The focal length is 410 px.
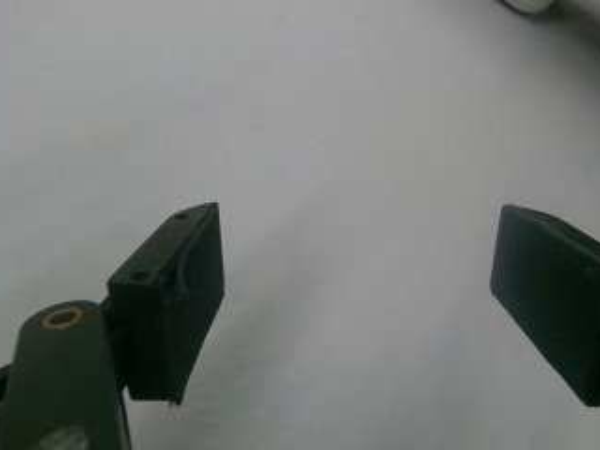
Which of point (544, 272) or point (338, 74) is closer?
point (544, 272)

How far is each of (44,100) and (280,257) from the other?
0.119 metres

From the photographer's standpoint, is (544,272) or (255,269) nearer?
(544,272)

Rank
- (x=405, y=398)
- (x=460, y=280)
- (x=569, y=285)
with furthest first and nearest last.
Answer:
(x=460, y=280), (x=405, y=398), (x=569, y=285)

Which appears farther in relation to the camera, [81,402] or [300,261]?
[300,261]

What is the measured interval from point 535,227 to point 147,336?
8.2 cm

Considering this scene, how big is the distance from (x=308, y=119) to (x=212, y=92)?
4.7 cm

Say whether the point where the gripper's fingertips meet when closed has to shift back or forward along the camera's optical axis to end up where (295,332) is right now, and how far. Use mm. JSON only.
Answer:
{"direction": "forward", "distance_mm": 41}

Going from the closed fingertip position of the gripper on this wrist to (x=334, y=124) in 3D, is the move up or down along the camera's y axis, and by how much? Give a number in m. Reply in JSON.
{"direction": "up", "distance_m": 0.053}

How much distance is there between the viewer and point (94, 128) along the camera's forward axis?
0.173m

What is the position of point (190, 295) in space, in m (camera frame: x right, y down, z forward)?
(-0.022, 0.014, 0.081)

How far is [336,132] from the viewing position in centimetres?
20.3

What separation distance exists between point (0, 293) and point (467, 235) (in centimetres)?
18.8

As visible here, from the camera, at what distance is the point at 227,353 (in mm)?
143

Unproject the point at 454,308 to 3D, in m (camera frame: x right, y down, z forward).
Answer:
(0.067, 0.036, 0.172)

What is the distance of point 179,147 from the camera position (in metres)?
0.178

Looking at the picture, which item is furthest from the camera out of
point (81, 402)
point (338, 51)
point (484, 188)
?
point (338, 51)

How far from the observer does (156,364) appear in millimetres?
71

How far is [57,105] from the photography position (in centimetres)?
17.4

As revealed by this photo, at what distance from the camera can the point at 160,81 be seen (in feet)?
0.630

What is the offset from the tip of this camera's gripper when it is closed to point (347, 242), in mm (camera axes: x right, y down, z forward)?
(6, 6, 64)

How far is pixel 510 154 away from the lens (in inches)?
8.90

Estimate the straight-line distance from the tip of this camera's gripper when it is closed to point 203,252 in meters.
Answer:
0.042

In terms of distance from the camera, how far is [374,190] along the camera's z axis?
0.628ft

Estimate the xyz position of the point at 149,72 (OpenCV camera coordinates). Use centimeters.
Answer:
(-7.1, -7.2, 19.3)

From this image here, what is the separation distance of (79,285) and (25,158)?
58mm

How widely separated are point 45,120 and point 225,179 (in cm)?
7.6
